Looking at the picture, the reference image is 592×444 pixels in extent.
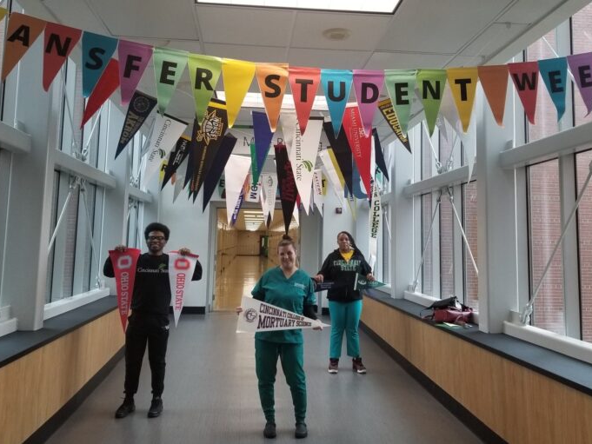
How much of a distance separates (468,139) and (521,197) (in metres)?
0.80

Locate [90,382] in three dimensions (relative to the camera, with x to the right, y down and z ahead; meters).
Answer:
(-1.91, 1.50, 3.64)

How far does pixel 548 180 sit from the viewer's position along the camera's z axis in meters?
3.22

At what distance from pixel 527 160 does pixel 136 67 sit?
291 cm

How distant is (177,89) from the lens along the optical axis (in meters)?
4.29

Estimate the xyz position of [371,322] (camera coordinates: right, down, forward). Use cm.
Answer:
(120, 161, 639)

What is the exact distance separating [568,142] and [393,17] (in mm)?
1473

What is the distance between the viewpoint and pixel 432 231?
5.42 meters

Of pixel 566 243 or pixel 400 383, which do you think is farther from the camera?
pixel 400 383

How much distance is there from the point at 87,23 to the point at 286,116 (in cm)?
176

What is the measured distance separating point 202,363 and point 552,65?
172 inches

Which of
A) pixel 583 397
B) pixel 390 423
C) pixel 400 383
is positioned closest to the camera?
pixel 583 397

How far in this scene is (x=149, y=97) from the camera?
349 centimetres

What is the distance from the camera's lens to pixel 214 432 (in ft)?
9.57

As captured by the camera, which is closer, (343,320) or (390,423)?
(390,423)

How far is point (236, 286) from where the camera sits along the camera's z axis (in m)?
12.2

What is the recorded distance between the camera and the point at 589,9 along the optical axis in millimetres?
2924

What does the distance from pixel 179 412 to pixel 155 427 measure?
1.05ft

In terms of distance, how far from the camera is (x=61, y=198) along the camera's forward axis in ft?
12.8

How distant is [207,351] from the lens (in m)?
5.27

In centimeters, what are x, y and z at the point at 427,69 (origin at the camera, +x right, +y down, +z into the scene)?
(89, -103, 273)

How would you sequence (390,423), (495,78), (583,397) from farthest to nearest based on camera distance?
(390,423), (495,78), (583,397)
